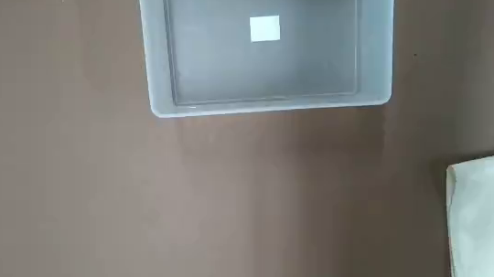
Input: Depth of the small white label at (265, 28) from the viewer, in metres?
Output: 0.548
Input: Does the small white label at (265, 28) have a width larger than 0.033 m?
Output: yes
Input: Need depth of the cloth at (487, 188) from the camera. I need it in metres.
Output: 0.577
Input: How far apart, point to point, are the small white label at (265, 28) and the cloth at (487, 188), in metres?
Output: 0.443
